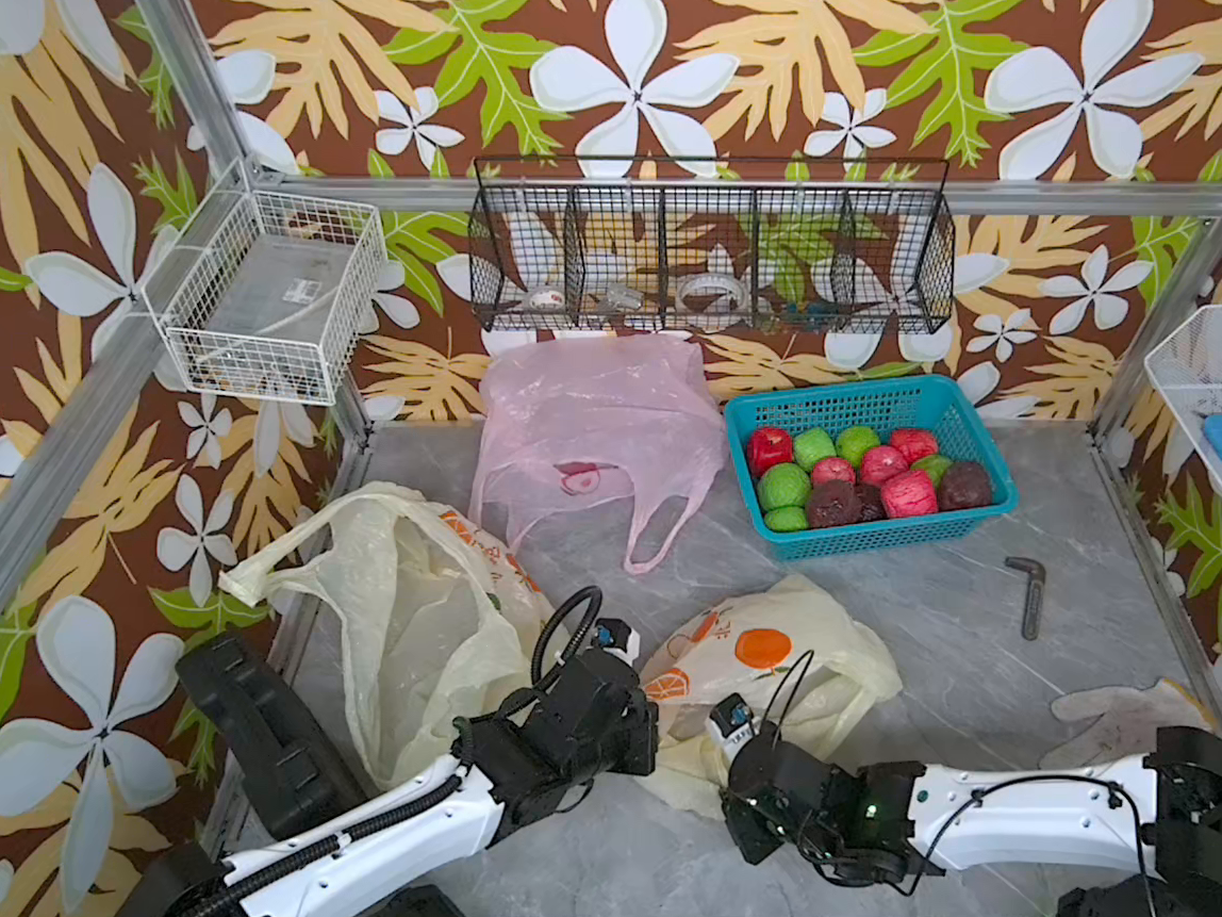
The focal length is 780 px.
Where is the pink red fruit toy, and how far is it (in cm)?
(831, 468), 108.9 cm
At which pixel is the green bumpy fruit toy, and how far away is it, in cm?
(813, 446), 111.9 cm
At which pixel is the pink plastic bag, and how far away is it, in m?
(651, 409), 1.096 m
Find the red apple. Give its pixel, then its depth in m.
(766, 445), 1.112 m
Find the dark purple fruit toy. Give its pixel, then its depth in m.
(836, 502), 0.993 m
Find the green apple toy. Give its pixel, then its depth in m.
(854, 442), 1.133 m
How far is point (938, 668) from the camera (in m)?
0.968
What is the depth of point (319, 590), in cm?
85.9
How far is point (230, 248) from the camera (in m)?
0.878
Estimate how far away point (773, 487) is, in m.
1.078
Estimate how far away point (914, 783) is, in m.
0.604
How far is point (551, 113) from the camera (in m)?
0.886
